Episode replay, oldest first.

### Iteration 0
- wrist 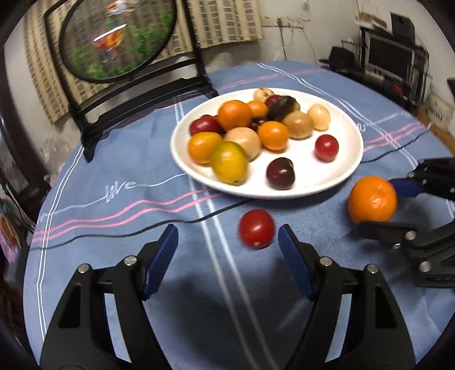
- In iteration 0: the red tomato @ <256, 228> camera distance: 128 millimeters

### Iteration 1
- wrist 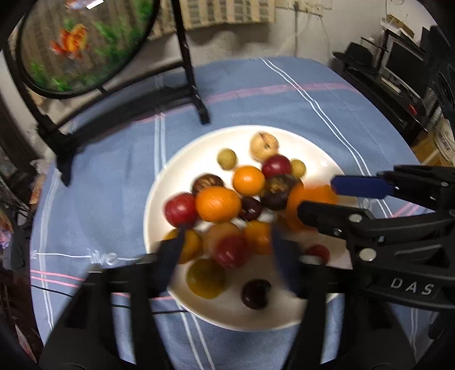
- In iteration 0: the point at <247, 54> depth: 883 millimeters
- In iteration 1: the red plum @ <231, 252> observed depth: 151 millimeters
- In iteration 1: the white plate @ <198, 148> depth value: 233 millimeters
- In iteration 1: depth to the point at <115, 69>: 212 millimeters
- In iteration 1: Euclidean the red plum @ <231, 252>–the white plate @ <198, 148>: 143 millimeters
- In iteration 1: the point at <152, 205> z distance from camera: 188 millimeters
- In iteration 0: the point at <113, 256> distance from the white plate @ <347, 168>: 257 millimeters
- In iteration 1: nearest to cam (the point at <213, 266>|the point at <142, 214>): The point at <213, 266>
